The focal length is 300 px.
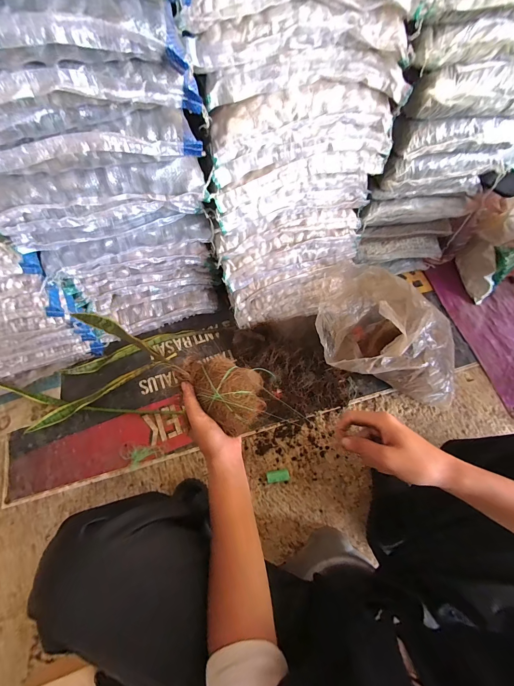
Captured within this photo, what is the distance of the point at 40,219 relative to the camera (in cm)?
45.4

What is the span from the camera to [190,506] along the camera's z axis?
0.395 metres

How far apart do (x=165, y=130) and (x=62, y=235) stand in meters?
0.243

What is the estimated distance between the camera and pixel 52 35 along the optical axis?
0.281 metres

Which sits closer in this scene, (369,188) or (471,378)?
(369,188)

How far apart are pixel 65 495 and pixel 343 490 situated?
24.46 inches

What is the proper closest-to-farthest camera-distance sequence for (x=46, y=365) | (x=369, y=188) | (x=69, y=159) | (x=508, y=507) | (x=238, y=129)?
(x=508, y=507) < (x=69, y=159) < (x=238, y=129) < (x=369, y=188) < (x=46, y=365)

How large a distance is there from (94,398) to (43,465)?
6.99 inches

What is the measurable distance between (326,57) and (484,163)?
462 mm

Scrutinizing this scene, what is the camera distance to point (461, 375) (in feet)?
2.653

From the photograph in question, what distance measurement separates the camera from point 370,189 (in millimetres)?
641

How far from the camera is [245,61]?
405 mm

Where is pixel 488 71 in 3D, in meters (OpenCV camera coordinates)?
(0.385, -0.452, 0.499)

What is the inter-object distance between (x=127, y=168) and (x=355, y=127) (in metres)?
0.374

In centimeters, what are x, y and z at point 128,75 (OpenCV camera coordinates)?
(-14.3, -29.8, 33.4)

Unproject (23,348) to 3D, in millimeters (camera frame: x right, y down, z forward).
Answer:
(-526, 13, 676)

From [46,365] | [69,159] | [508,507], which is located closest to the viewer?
[508,507]

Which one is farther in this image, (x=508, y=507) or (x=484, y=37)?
(x=484, y=37)

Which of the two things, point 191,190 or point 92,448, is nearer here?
point 191,190

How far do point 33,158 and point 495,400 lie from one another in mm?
1053

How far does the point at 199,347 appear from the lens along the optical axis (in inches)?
33.06

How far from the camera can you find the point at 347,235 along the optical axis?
0.680 metres

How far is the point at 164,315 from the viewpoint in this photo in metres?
0.802
